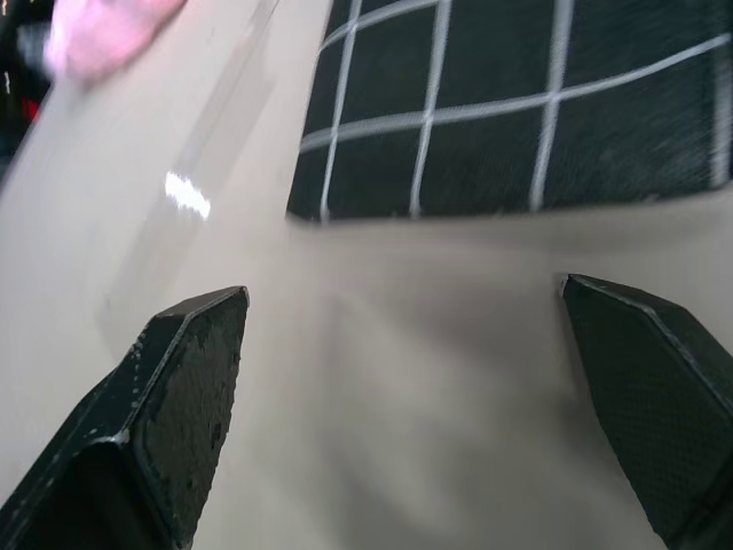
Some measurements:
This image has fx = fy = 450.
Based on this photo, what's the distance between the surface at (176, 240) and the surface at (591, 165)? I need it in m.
0.188m
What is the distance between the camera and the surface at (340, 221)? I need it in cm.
14.4cm
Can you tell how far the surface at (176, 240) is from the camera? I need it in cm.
22.0cm
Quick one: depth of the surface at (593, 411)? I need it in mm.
88mm
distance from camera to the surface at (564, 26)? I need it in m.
0.098m
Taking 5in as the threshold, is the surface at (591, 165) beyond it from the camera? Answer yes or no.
no
